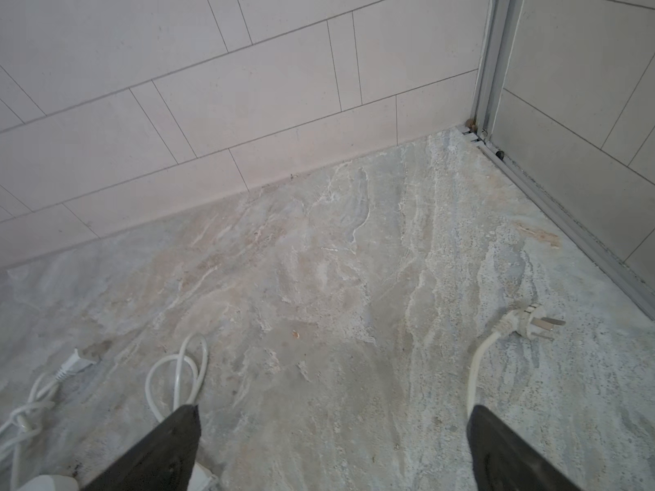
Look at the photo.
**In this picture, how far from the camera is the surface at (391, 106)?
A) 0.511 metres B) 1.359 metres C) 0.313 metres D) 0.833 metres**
A

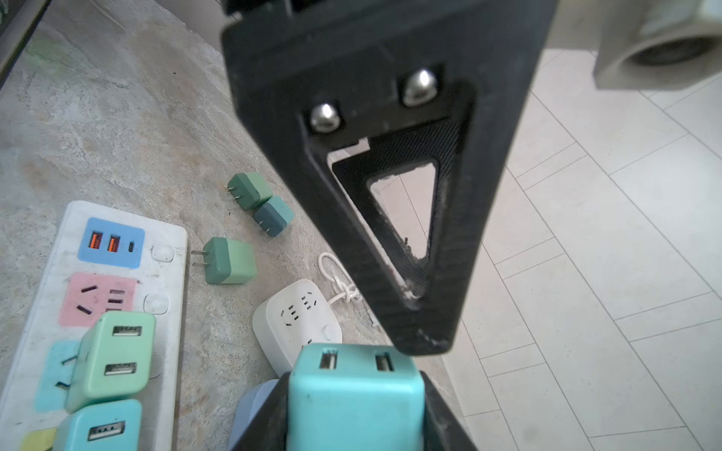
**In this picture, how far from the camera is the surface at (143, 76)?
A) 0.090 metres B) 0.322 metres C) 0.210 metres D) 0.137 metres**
B

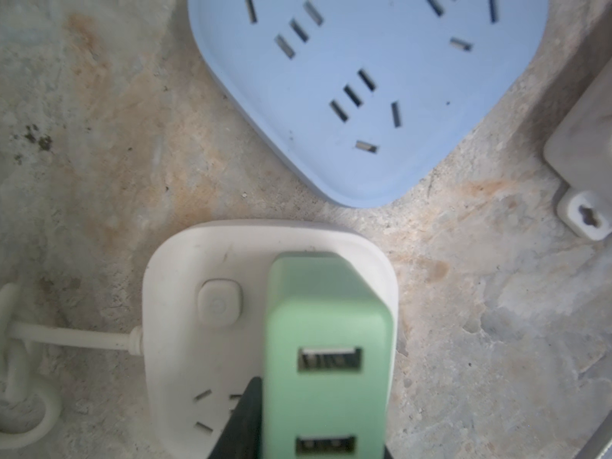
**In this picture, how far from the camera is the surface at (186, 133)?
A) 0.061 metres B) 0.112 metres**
B

